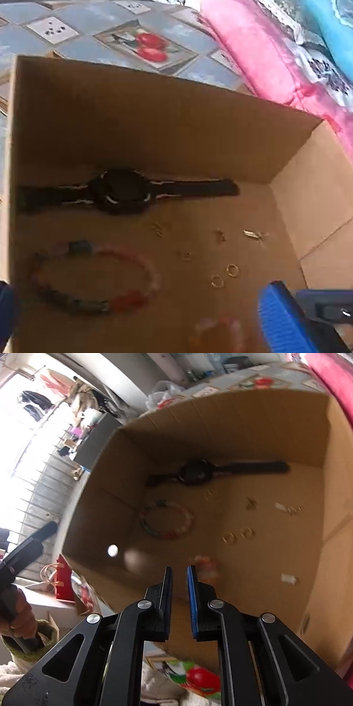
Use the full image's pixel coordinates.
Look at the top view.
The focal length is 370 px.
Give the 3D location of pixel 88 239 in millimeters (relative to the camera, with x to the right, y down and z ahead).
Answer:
(-70, 50, 284)

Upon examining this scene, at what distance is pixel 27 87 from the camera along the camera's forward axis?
0.806 feet

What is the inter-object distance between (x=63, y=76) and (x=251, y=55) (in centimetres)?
47.3

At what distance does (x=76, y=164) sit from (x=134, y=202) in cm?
6.3

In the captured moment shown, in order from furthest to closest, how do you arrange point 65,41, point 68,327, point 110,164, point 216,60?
point 216,60
point 65,41
point 110,164
point 68,327

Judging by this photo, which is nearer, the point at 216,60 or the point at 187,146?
the point at 187,146

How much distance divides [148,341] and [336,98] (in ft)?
1.883

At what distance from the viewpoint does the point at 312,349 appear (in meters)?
0.083

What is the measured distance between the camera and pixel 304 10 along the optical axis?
77.0cm

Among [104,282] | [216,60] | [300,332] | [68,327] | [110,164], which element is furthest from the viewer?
[216,60]

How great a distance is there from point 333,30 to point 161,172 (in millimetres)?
652

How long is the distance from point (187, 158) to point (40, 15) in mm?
322

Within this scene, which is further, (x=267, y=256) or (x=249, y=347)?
(x=267, y=256)

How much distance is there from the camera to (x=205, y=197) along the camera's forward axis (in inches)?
14.61

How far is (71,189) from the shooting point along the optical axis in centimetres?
30.3

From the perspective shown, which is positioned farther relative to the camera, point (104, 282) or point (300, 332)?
point (104, 282)

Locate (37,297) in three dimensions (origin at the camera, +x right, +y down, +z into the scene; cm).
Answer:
(-9.6, 8.5, 23.5)

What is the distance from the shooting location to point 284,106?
33.3 cm

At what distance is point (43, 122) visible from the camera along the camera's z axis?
27.6 centimetres

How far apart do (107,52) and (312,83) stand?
355 millimetres

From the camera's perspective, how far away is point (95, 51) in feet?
1.536

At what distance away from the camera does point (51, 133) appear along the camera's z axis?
28.7 cm

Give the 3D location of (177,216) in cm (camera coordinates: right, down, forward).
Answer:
(0.1, 3.7, 33.9)
